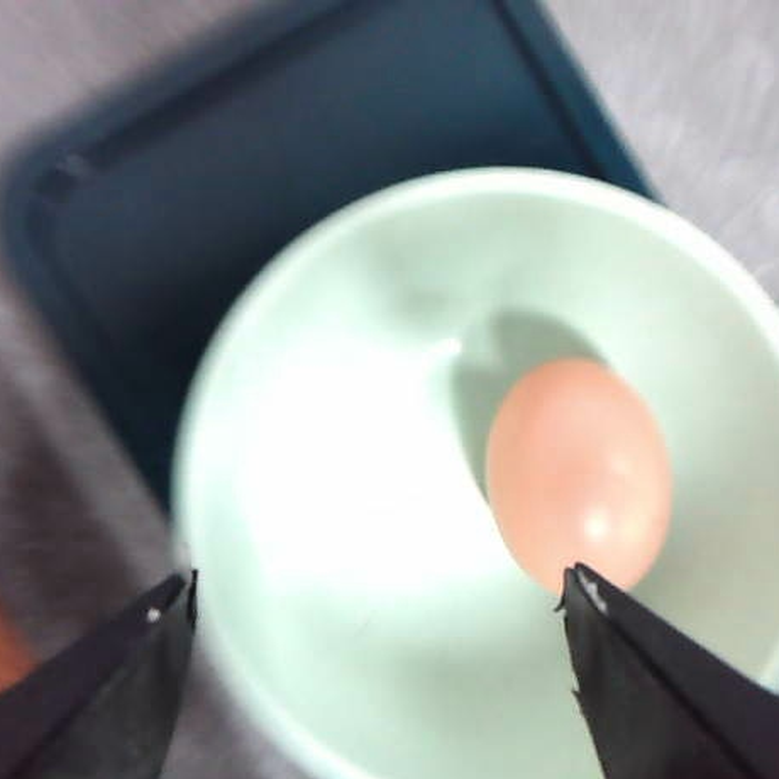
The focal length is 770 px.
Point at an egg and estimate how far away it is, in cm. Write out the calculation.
Location: (576, 461)
Opposite edges: (487, 483), (669, 466)
Apparent span = sqrt((669 - 487)^2 + (483 - 466)^2) = 183 px
Physical span ≈ 4.7 cm
Distance from the camera = focal length * physical span / apparent span = 770 * 4.7 / 183 = 19.8 cm
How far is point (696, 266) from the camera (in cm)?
16.6
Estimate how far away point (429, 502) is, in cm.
22.0
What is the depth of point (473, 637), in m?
0.215
